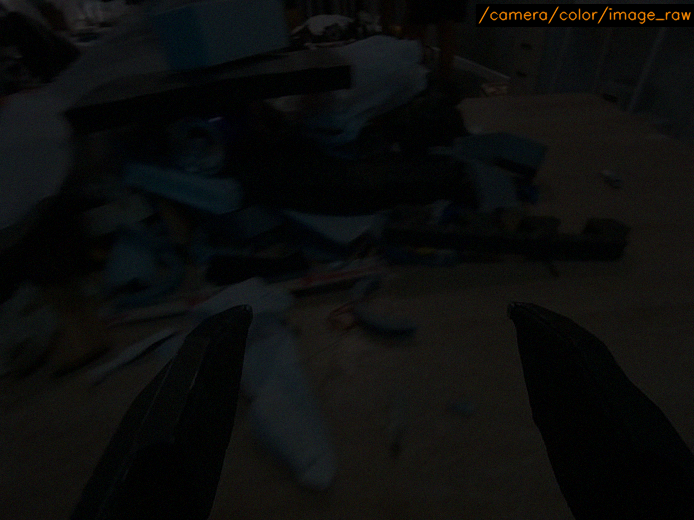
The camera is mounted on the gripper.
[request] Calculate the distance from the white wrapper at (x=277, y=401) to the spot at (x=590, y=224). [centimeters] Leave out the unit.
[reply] 29.5
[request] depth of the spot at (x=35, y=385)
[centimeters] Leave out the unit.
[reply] 28.6
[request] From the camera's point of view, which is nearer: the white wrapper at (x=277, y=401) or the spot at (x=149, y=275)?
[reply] white wrapper at (x=277, y=401)
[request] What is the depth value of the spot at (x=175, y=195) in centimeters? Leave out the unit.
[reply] 38.3
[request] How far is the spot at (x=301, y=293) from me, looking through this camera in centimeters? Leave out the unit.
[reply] 34.7
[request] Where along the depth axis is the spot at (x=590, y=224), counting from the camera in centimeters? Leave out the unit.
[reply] 37.4
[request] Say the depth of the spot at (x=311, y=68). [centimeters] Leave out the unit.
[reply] 36.3
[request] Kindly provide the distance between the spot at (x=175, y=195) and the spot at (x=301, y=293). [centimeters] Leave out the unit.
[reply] 14.6
